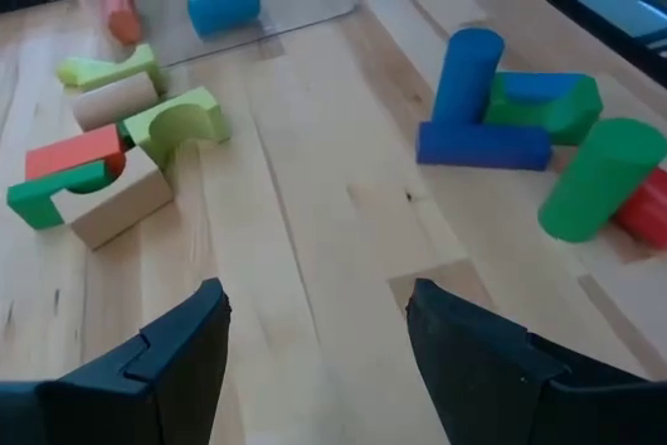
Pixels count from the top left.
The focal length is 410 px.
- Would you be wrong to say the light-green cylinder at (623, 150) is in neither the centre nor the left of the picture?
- No.
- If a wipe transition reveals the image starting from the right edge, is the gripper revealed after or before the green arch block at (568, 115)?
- After.
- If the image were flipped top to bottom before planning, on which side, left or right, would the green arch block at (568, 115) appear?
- Right.
